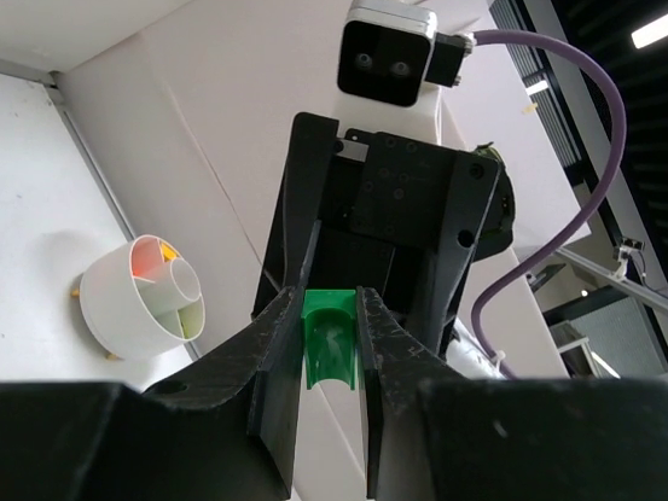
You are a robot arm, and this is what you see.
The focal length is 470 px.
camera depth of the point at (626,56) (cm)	309.0
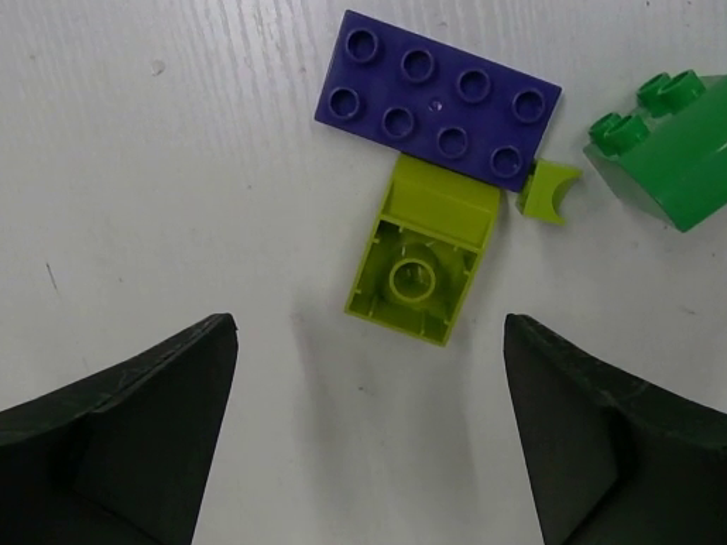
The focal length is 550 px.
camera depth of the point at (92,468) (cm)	8.1
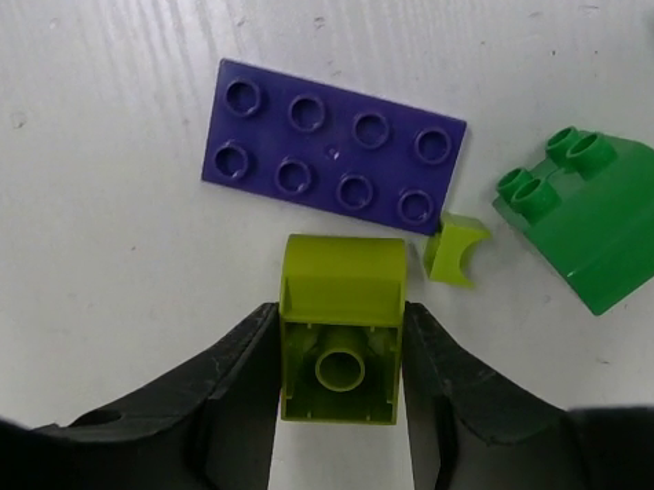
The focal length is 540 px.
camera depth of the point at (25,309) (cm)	16.5
